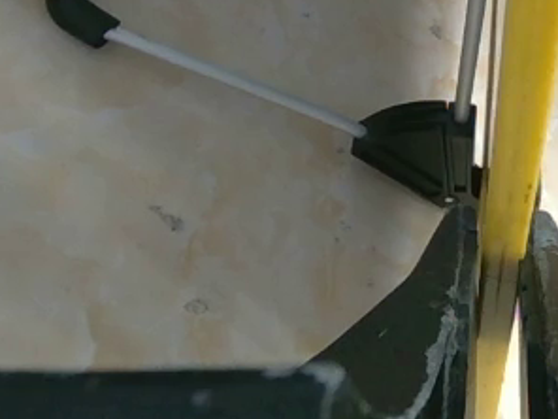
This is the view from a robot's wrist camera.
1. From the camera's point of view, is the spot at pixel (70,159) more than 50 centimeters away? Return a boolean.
False
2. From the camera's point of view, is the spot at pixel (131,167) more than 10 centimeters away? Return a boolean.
True
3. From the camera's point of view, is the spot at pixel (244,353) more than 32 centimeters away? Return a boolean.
False
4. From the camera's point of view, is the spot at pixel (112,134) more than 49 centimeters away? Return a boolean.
False
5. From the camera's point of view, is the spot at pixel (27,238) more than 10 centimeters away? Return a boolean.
True
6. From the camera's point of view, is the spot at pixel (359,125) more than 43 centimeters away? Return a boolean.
False
